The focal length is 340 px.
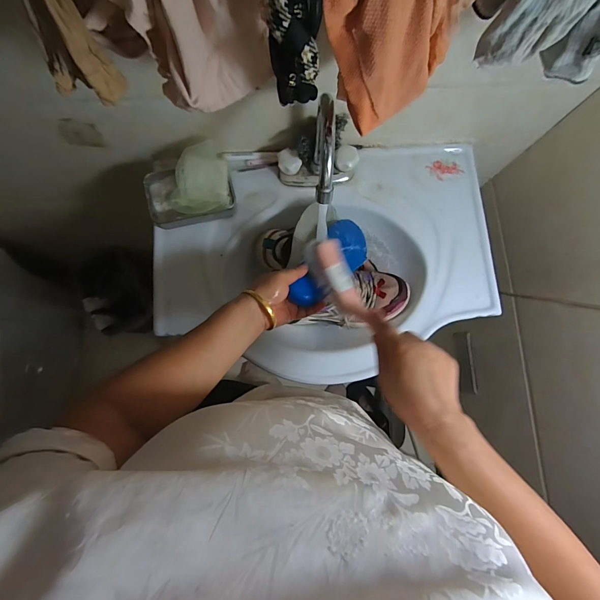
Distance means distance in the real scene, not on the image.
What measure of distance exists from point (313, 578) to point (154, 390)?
0.742ft

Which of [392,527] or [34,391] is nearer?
[392,527]

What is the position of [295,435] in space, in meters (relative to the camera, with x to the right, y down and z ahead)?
(-0.003, 0.096, 0.241)

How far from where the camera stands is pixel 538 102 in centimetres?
54.7

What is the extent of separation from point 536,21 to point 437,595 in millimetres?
393

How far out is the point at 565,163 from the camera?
603 millimetres

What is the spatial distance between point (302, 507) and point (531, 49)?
0.394 m

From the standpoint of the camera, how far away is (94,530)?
0.484ft

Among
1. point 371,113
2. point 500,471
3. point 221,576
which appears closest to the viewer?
point 221,576

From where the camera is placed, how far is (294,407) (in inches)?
11.40

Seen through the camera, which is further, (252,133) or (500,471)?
(252,133)

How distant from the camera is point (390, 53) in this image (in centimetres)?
28.6

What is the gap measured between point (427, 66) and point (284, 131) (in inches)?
11.96

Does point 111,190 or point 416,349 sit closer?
point 416,349

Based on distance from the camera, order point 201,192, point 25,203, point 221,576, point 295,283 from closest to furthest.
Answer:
point 221,576
point 295,283
point 201,192
point 25,203

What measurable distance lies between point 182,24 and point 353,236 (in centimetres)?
38.7

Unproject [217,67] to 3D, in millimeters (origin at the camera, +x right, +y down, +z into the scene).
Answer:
(-71, -200, 292)

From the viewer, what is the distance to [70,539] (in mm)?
143

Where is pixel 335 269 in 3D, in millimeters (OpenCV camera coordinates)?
(48, -42, 464)

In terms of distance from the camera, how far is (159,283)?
57.3cm

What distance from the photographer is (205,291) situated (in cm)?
59.1

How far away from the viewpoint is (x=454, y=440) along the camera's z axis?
0.305 meters

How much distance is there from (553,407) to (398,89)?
26.87 inches
